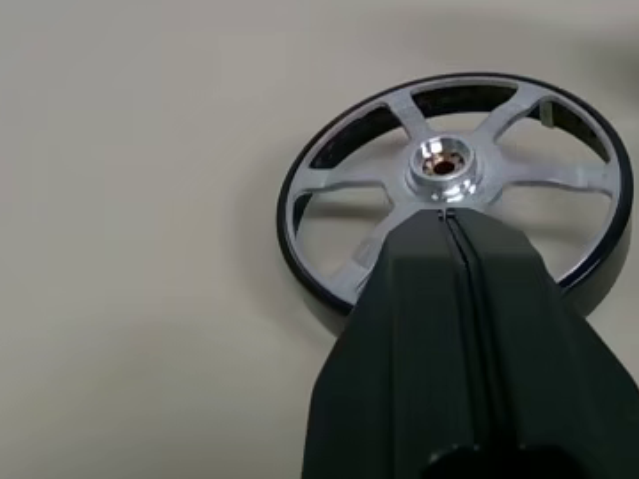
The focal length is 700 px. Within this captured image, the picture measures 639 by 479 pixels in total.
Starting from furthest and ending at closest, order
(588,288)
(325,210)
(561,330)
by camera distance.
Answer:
(325,210)
(588,288)
(561,330)

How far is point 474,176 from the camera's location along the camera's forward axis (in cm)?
15.5

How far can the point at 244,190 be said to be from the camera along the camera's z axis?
201 mm

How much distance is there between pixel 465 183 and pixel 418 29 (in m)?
0.144

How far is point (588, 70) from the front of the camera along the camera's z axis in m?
0.249

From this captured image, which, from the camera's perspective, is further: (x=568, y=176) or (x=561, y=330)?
(x=568, y=176)

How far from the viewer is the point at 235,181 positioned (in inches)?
8.04

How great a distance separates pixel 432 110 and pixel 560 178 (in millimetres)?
41

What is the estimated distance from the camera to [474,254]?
3.05 inches

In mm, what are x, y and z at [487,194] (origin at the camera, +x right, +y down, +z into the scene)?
(37, -10, 153)

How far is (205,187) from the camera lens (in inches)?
7.97

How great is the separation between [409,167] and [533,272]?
9.1 cm

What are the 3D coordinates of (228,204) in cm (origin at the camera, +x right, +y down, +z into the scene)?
(-2.5, -1.0, 19.7)

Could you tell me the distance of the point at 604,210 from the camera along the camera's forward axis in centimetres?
18.8

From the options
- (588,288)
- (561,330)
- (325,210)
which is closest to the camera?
(561,330)

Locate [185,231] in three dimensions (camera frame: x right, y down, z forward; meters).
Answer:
(-0.035, -0.002, 0.189)

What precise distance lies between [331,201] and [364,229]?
0.044ft

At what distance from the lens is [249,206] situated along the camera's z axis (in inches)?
7.70

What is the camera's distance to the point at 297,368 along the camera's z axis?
15.4 cm

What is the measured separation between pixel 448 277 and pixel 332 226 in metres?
0.111

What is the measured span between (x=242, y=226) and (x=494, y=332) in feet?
0.423

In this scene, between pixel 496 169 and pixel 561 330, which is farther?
pixel 496 169
